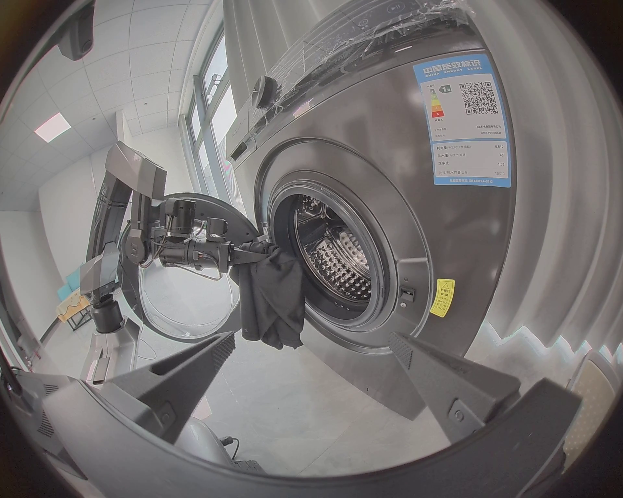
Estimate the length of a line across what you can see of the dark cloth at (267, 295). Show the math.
Physical span ~ 12.7 cm
Edge pixels: (240, 297), (303, 293)
Span in pixels = sqrt((303 - 240)**2 + (297 - 293)**2) = 63 px
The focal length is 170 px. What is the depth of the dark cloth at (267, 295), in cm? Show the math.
Distance = focal length * physical span / span in pixels = 170 * 12.7 / 63 = 34.3 cm
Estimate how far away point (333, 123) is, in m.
0.167
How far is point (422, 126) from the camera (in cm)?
10.7
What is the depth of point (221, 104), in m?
1.527
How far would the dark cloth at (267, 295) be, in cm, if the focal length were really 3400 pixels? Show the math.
Distance = focal length * physical span / span in pixels = 3400 * 12.7 / 63 = 685.4 cm
